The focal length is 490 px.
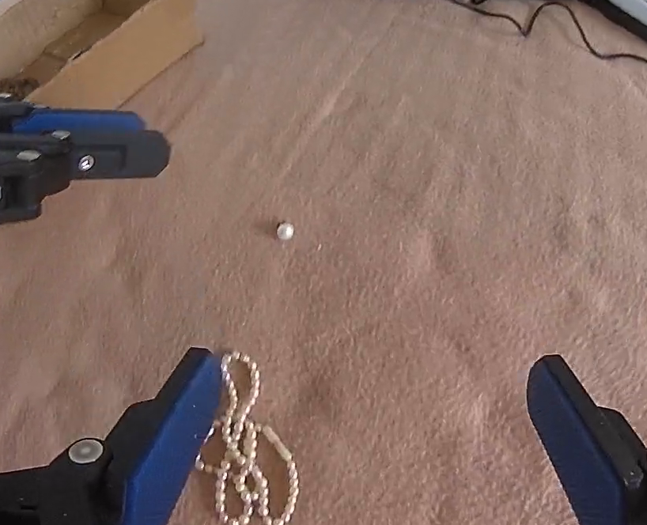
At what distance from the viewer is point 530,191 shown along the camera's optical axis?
0.264m

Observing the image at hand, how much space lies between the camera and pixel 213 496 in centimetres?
19.1

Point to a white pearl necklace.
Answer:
(247, 458)

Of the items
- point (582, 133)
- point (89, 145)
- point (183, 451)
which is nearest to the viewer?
point (183, 451)

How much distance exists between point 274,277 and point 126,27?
0.688ft

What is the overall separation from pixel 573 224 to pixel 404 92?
14.8cm

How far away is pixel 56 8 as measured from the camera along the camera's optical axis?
37.8 centimetres

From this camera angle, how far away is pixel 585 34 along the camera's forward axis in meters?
0.360

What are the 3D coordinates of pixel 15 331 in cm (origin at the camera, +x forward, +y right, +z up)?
(23.8, -17.8, -4.3)

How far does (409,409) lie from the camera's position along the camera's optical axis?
0.679 feet

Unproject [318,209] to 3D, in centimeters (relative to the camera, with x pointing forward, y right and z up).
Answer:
(26.8, -0.3, 2.9)

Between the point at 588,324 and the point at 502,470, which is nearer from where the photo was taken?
the point at 502,470

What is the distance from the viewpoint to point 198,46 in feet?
1.210

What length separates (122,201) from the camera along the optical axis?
0.282 metres

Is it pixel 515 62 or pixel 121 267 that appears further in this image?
pixel 515 62

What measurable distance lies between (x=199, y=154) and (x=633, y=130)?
0.303 m

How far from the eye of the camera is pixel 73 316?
241mm

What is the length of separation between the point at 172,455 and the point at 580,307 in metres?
0.211
